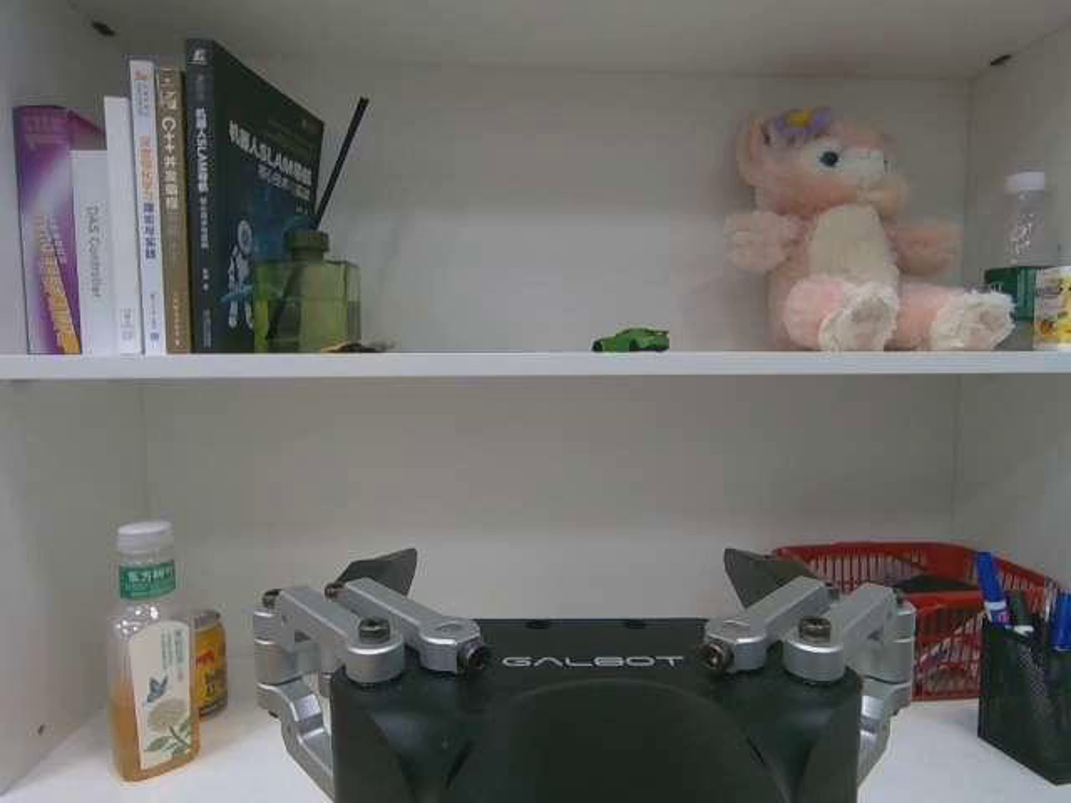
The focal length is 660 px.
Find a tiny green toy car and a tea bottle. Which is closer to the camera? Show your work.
Tiny green toy car: at (633, 338), depth ≈ 62.4 cm
Tea bottle: at (149, 678), depth ≈ 53.2 cm
Comparison: 53.2 < 62.4
Answer: tea bottle
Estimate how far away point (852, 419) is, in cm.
80.3
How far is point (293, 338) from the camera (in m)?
0.62
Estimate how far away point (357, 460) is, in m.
0.76
